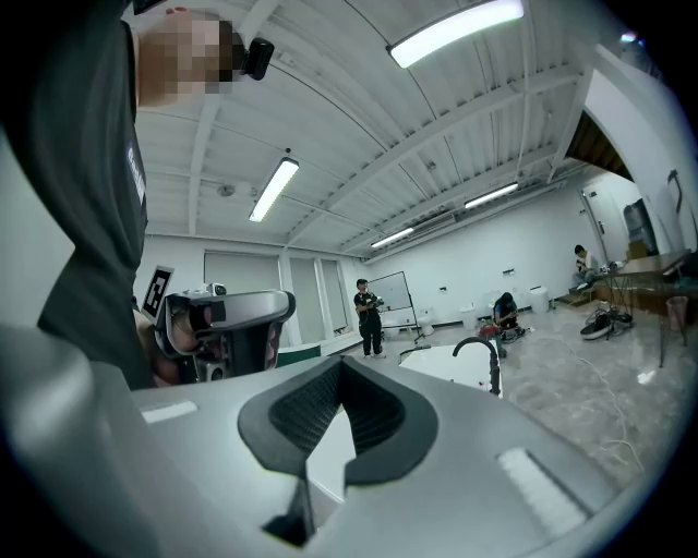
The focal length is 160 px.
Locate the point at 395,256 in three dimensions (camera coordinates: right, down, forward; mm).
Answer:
(1639, -614, 5291)

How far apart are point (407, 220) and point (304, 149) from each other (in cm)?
266.7

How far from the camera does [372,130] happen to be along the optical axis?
1519 mm

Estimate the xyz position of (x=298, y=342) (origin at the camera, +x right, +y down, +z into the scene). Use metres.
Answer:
(-1.068, 1.524, 3.468)

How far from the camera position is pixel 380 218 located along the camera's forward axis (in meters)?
3.689

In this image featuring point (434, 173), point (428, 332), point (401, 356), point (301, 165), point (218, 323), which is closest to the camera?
point (218, 323)

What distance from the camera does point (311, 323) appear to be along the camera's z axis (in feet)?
13.094

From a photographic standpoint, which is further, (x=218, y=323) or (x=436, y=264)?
(x=436, y=264)

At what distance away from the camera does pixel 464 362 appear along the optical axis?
109.3 centimetres

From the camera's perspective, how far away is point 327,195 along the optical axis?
2594 millimetres

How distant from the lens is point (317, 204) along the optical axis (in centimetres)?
276.9

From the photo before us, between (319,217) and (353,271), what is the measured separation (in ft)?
9.166

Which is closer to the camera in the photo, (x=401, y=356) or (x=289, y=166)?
(x=289, y=166)

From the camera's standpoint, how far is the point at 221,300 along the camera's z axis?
0.121 meters

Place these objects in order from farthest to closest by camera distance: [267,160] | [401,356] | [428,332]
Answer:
[428,332], [401,356], [267,160]

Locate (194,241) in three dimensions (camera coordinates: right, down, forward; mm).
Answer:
(-2952, -660, 2509)

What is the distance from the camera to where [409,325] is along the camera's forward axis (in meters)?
4.452

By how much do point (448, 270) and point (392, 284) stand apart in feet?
5.585

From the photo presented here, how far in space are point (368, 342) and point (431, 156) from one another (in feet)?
11.972

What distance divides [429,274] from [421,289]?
513 millimetres

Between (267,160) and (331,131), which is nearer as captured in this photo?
(331,131)

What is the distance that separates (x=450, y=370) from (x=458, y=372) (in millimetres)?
67

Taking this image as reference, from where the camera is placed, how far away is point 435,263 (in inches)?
174.01
